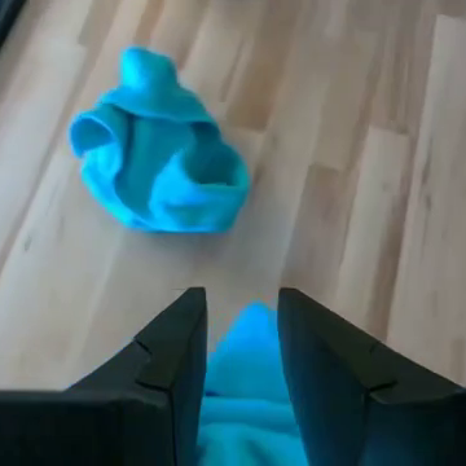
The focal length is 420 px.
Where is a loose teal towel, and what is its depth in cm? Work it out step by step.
Position in the image: (161, 161)
Edges: (106, 92), (207, 232)
Apparent size = sqrt((207 - 106)^2 + (232 - 92)^2) = 173 px
True size: about 13.2 cm
Distance from the camera = focal length * true size / apparent size = 420 * 13.2 / 173 = 32.0 cm
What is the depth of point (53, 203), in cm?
36.4
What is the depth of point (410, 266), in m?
0.34
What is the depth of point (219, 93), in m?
0.39
